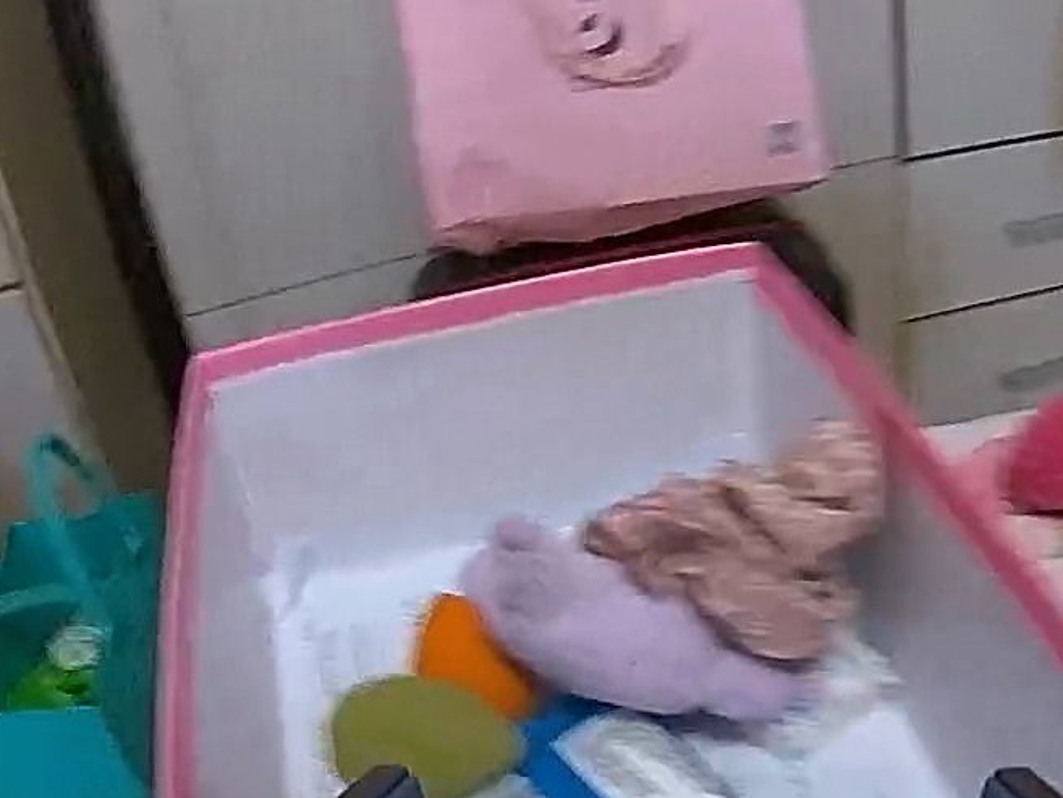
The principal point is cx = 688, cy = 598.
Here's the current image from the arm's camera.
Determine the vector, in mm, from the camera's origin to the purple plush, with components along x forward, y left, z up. [335, 35, -28]
